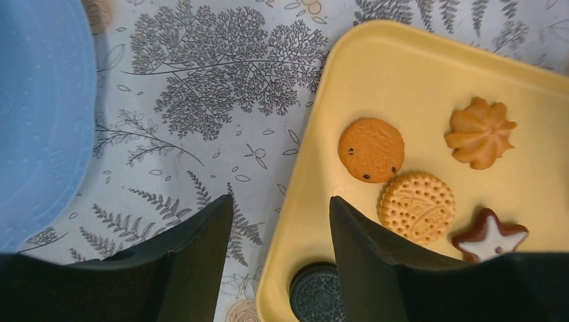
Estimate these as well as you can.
Checking: how far is the spot at (308,247) from my camera right now?
1: 9.6 centimeters 2: 20.1 centimeters 3: 2.2 centimeters 4: 4.6 centimeters
Answer: 2: 20.1 centimeters
How far is the dark sandwich biscuit at (315,292) from the spot at (308,247)?
1: 2.9 centimeters 2: 6.2 centimeters
Answer: 1: 2.9 centimeters
Depth of the spot at (410,263) from the viewer?
1: 3.3 centimeters 2: 1.7 centimeters 3: 6.6 centimeters
Answer: 3: 6.6 centimeters
Tell me the distance between the camera and the dark sandwich biscuit at (315,292).
1: 19.1 centimeters 2: 9.3 centimeters
Answer: 1: 19.1 centimeters
Camera distance of the round brown biscuit at (370,151)?
1: 9.9 centimeters 2: 66.2 centimeters 3: 18.6 centimeters 4: 35.1 centimeters
Answer: 3: 18.6 centimeters
I'd like the distance from the camera to the dotted biscuit at (416,207).
1: 45.0 centimeters 2: 18.7 centimeters 3: 29.1 centimeters 4: 12.1 centimeters
Answer: 2: 18.7 centimeters
